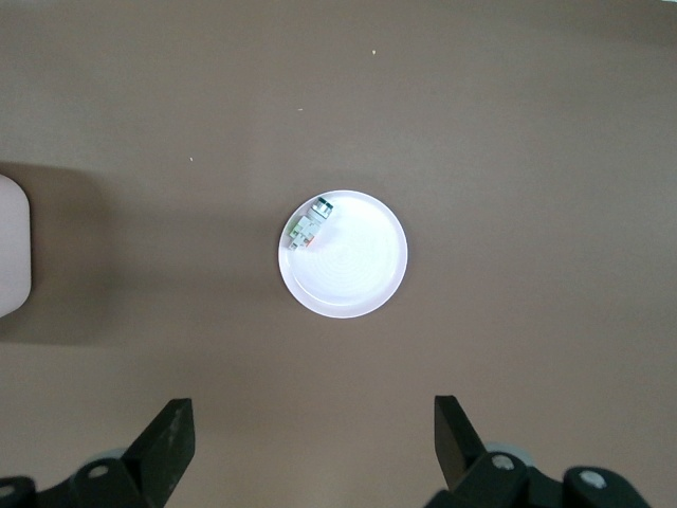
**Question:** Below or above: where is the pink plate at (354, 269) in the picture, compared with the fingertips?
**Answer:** Above.

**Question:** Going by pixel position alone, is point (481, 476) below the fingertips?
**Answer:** Yes.

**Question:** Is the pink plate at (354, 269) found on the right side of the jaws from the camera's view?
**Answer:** Yes.

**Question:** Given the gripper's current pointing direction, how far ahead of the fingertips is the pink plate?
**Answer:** About 441mm.

